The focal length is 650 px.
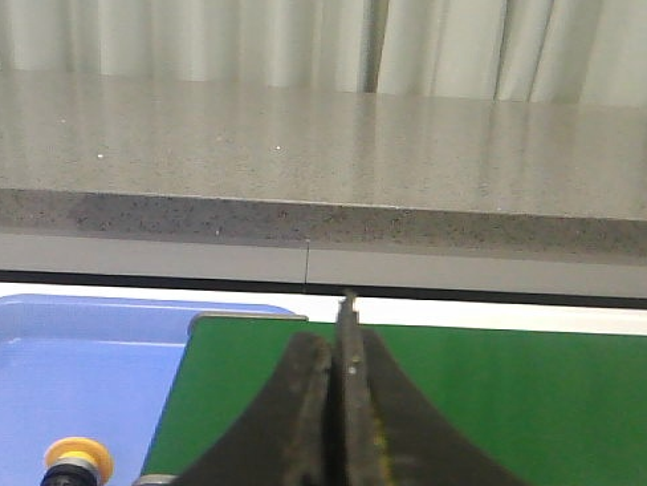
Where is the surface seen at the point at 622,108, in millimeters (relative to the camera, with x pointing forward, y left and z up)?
(1173, -538, 242)

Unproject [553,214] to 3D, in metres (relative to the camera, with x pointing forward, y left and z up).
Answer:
(0.604, -0.213, 0.026)

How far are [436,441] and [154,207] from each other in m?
0.535

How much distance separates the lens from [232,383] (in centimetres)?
37.5

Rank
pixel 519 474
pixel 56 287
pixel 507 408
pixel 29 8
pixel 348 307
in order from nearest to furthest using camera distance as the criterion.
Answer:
pixel 348 307
pixel 519 474
pixel 507 408
pixel 56 287
pixel 29 8

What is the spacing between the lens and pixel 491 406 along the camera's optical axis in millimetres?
366

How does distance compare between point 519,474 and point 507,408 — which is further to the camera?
point 507,408

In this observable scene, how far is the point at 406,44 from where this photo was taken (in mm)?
1076

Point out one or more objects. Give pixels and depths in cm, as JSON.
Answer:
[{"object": "button", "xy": [61, 482], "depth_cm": 34.4}, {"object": "blue tray", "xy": [0, 397], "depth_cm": 45.3}, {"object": "green belt", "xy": [544, 397], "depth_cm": 37.8}]

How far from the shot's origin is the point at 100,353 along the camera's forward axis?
508mm

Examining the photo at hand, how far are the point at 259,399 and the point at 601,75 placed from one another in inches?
47.22

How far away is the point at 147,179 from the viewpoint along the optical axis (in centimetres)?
61.4

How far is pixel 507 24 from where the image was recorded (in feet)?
3.550

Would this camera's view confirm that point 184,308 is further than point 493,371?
Yes

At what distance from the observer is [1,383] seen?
0.468 m

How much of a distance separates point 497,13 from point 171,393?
91.2 centimetres

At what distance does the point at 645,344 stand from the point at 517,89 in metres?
0.775

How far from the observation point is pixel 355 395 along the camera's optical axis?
0.090 metres
